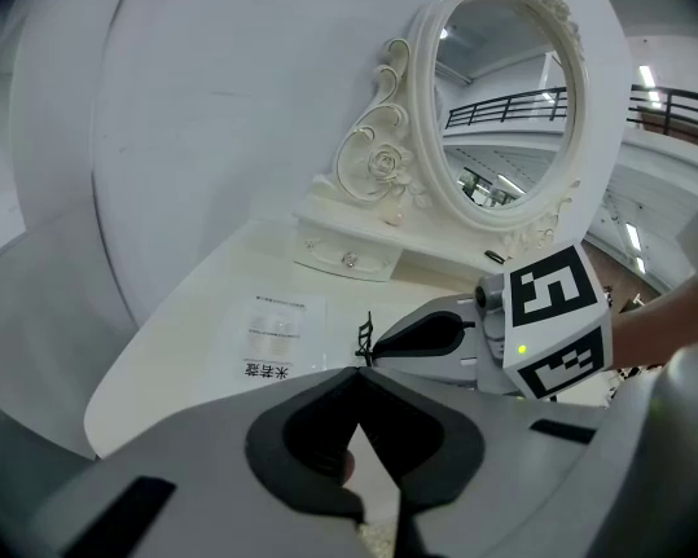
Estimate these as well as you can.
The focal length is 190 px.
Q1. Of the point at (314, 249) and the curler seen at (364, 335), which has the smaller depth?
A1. That's the curler seen at (364, 335).

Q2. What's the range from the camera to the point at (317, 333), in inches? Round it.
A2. The camera is 8 inches from the point at (317, 333).

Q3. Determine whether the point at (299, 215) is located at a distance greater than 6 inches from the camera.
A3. Yes.

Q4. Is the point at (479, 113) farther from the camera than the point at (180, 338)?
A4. Yes.

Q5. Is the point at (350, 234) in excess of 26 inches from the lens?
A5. No.

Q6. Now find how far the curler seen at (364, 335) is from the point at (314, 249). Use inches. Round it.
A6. That's roughly 6 inches.

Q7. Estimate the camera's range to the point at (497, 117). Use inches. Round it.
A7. Approximately 114 inches.

